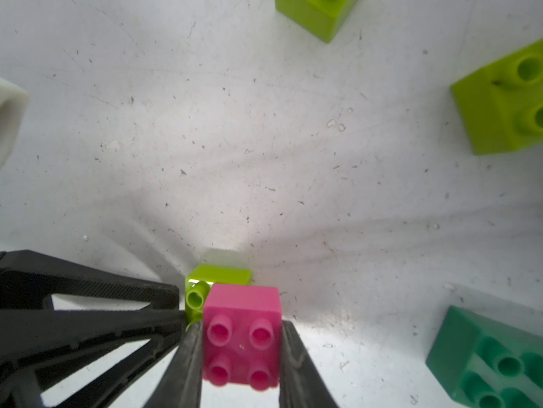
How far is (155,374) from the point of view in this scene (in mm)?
136

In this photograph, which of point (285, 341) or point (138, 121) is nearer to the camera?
point (285, 341)

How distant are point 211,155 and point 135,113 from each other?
0.051 meters

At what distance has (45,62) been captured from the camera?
0.407ft

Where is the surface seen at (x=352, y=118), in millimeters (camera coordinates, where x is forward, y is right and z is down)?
(114, 37, -38)

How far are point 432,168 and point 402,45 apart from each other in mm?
53

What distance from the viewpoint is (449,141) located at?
11.1cm

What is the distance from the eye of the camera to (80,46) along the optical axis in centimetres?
12.1

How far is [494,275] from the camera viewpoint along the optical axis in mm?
115

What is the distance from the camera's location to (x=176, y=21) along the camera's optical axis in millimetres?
116

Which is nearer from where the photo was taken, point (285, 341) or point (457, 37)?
point (285, 341)

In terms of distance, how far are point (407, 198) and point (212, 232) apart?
0.098 meters

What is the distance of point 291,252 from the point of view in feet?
0.401

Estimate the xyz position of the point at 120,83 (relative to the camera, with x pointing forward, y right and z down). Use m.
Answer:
(0.121, -0.086, -0.064)

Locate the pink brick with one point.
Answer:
(243, 304)

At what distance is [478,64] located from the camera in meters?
0.108

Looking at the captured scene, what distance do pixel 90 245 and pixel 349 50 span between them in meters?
0.178
